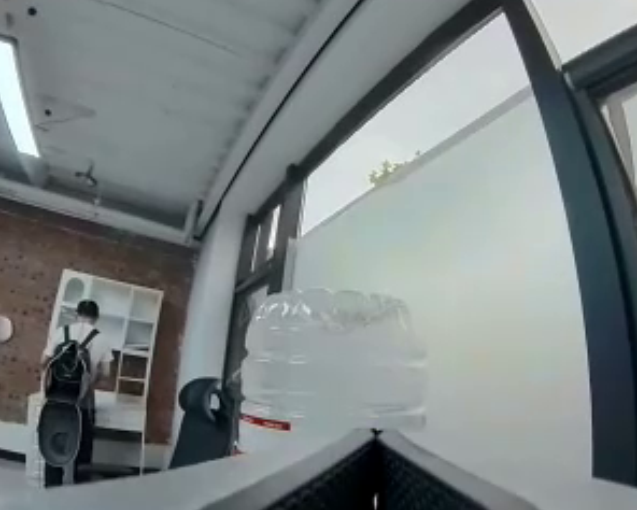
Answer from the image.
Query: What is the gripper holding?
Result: Nothing that can be seen
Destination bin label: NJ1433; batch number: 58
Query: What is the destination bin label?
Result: The destination bin label is NJ1433.
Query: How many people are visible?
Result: One
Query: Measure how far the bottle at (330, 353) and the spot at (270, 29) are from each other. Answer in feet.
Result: 6.1 feet
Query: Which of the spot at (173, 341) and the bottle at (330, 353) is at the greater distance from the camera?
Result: The spot at (173, 341)
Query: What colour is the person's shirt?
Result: White
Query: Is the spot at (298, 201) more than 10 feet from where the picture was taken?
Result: No
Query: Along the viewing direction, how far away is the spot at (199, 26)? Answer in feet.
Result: 5.3 feet
